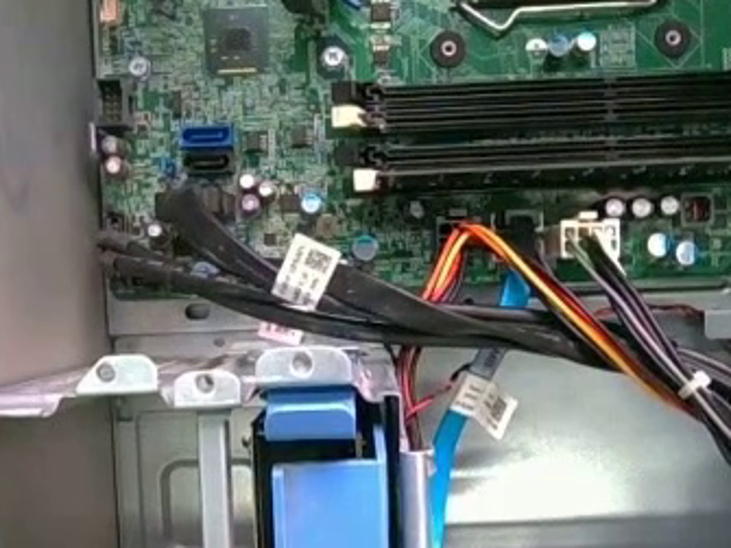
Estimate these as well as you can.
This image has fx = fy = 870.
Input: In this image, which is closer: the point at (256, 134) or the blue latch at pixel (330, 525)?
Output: The blue latch at pixel (330, 525) is closer to the camera.
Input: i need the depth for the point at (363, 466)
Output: I'd estimate 6.2 in.
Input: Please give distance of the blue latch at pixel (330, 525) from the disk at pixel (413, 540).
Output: 0.8 in or so.
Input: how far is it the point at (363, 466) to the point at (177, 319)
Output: I'd say 6.3 in.
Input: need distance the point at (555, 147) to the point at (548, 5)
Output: Looks like 1.9 in.
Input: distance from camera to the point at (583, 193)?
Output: That's 11.5 in.
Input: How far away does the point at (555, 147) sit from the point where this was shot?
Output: I'd say 11.3 in.
